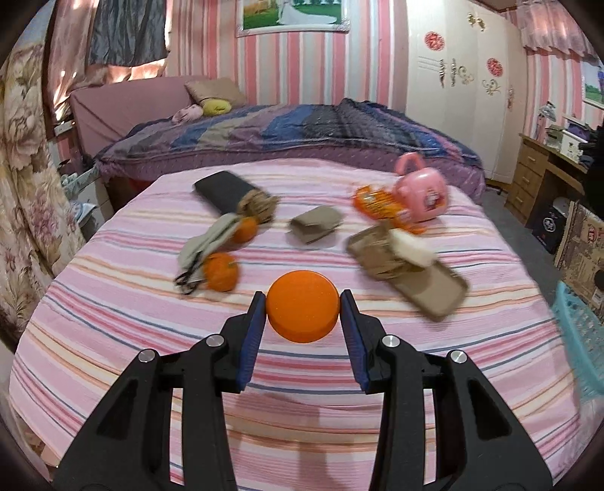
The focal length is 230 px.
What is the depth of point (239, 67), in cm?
220.7
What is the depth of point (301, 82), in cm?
228.0
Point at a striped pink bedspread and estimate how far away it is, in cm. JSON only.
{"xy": [302, 425], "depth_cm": 11.7}
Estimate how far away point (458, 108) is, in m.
1.641
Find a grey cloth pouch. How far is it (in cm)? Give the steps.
Position in the image: (315, 224)
Edges: (294, 234), (339, 212)
Apparent size = sqrt((339 - 294)**2 + (234 - 212)**2) = 50 px
Physical size ~ 6.2 cm
Distance from the camera = focal length * physical size / apparent size = 230 * 6.2 / 50 = 28.5 cm
